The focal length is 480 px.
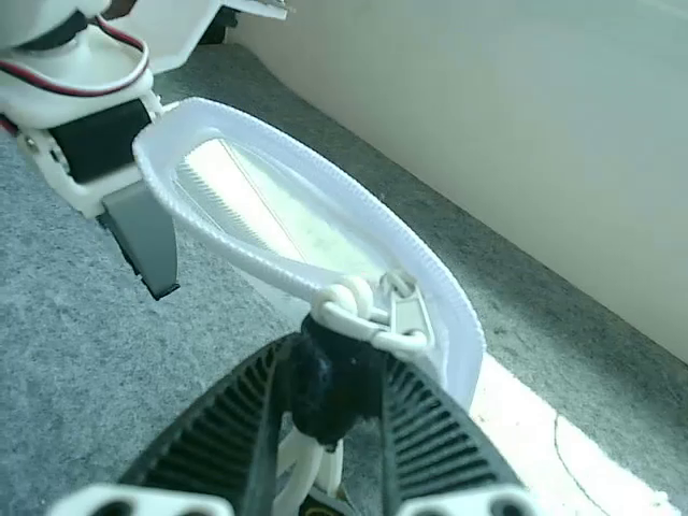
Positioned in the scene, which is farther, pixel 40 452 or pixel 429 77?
pixel 429 77

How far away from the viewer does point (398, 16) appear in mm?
522

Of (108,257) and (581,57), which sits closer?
(108,257)

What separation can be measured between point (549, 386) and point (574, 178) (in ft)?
0.659

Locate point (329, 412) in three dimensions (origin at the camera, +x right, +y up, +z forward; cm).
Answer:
(-0.6, -3.5, 11.1)

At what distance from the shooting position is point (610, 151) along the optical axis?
0.426 m

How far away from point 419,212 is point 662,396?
0.271 meters

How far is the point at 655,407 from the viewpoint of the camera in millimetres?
382

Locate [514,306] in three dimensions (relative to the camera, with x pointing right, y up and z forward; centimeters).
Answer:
(14.0, -4.3, 43.1)

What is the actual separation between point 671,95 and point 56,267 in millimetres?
467

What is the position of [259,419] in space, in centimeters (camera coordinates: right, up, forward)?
(-1.9, -3.2, 9.6)

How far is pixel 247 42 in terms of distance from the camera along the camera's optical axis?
0.700m

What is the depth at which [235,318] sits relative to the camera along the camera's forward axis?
0.327 metres

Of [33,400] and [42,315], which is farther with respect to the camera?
[42,315]

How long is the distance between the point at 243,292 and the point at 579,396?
0.263 m

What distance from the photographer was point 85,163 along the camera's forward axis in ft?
0.545

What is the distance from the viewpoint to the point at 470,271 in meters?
0.454

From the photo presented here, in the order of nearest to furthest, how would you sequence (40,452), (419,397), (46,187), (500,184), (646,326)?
(419,397)
(40,452)
(46,187)
(646,326)
(500,184)

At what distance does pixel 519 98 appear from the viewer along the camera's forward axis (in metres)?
0.464

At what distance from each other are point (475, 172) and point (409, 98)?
0.376 feet

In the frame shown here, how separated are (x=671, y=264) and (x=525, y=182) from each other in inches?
5.83

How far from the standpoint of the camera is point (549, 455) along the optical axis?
316 mm

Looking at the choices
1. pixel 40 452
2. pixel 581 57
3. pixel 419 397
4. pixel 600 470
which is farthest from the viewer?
pixel 581 57
